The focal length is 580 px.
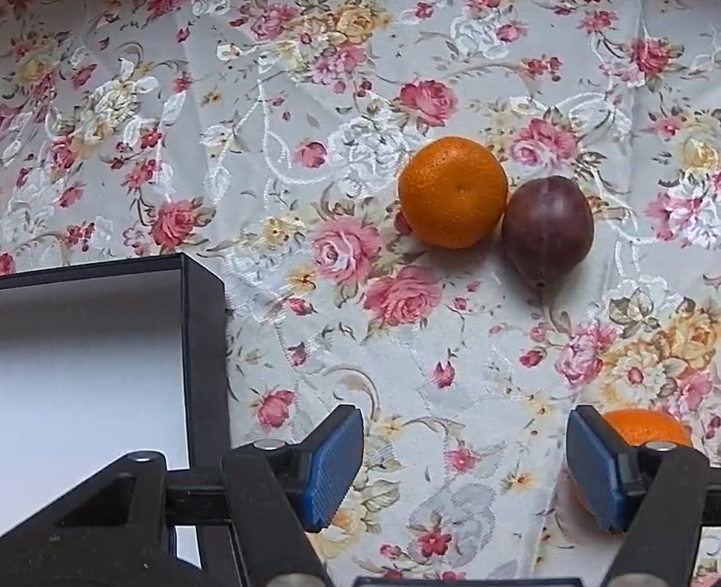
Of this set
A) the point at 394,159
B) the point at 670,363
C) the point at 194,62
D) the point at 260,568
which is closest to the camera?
the point at 260,568

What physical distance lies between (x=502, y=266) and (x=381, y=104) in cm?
8.9

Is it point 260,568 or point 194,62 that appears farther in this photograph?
point 194,62

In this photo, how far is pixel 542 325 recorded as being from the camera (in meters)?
0.21

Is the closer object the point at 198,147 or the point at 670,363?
the point at 670,363

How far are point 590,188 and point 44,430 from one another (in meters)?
0.26

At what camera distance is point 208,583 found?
0.205ft

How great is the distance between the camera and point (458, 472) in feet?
0.65

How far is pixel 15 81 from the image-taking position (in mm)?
290

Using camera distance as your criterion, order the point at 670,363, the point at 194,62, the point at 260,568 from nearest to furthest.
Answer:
the point at 260,568, the point at 670,363, the point at 194,62

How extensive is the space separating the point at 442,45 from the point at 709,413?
19.5 cm

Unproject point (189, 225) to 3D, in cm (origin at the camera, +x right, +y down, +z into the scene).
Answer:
(-7.5, -2.9, 24.3)

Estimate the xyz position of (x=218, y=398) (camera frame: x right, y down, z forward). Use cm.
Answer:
(-5.3, 3.8, 20.6)

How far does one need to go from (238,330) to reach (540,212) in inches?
4.83

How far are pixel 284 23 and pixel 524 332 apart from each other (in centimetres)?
18.7

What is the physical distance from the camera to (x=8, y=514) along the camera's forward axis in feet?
0.72

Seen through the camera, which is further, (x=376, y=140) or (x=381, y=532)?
(x=376, y=140)

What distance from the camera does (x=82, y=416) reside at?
22.4cm

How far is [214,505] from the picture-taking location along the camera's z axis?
0.10 meters

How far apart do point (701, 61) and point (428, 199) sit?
15.9cm

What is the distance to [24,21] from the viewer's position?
0.28 meters

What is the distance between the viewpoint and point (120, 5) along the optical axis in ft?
0.95

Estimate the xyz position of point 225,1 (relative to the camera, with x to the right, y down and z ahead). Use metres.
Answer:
(-0.078, -0.152, 0.276)
